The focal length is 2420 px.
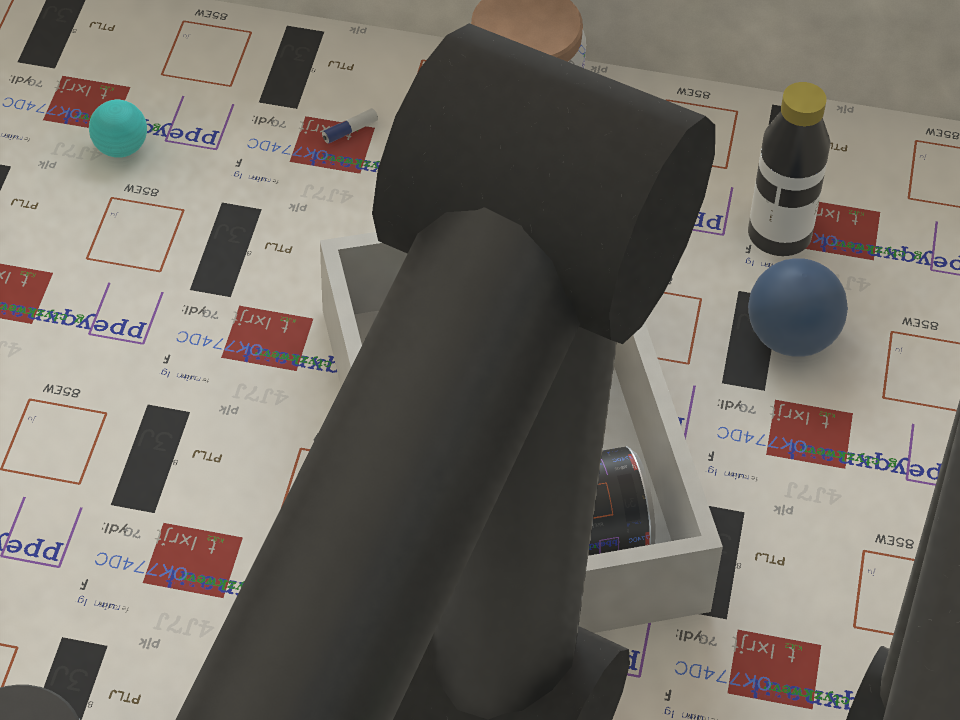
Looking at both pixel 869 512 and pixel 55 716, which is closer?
pixel 55 716

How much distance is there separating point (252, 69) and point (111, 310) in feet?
0.85

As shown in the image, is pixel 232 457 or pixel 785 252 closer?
pixel 232 457

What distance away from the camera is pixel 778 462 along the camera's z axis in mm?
1646

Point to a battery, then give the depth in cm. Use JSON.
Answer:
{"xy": [350, 125], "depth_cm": 182.0}

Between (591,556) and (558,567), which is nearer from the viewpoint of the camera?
(558,567)

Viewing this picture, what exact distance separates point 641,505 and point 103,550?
35.4 centimetres

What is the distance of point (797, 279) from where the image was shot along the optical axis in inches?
65.29

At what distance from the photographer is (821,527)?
1.61 meters

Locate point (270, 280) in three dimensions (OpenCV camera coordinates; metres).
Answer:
(-0.150, -0.057, 1.735)

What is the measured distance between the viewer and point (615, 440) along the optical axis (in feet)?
5.41

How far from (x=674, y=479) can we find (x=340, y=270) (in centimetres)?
27.2

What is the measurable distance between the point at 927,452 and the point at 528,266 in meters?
0.75

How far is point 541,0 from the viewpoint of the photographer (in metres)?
1.75

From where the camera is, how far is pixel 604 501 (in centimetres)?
153.3

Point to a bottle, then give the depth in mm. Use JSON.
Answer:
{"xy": [790, 173], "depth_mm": 1694}

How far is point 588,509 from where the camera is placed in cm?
115.5

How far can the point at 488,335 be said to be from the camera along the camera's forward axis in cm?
95.9

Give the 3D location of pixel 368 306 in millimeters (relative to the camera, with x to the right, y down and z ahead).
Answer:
(-79, -38, 1710)
